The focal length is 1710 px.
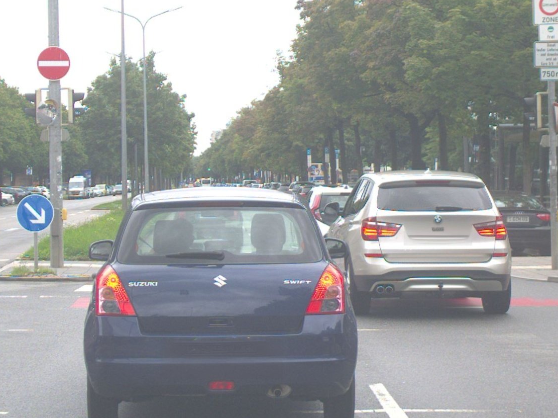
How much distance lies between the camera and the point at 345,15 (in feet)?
211

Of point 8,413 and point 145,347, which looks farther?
point 8,413

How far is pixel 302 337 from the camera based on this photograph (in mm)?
9735

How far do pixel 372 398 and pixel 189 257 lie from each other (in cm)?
255

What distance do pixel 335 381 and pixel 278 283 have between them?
647 millimetres

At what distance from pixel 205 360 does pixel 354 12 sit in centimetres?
5729

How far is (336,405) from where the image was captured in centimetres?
972

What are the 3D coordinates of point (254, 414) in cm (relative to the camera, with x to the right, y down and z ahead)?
(-14, 115, 963)

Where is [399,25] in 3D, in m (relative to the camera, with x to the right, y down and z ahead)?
(3.72, -5.63, 52.73)

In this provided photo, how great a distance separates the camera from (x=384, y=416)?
37.0 ft

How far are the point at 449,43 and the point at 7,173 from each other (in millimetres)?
18105

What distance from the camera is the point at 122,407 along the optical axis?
31.8 feet

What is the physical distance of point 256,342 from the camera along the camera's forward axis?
9.73 m

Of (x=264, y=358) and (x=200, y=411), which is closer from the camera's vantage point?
(x=264, y=358)

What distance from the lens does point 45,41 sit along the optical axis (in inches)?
1163

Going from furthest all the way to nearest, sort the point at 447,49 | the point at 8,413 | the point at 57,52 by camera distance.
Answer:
the point at 447,49 → the point at 57,52 → the point at 8,413

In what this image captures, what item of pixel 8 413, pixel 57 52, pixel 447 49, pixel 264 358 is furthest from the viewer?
pixel 447 49

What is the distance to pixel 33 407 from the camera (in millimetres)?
11697

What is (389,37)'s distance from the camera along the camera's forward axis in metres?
53.2

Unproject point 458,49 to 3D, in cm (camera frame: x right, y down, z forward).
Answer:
(441, -391, 4212)

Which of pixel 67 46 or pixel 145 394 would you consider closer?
pixel 145 394

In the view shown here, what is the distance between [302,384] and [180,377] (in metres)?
0.69

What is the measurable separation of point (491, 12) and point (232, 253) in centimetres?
3368
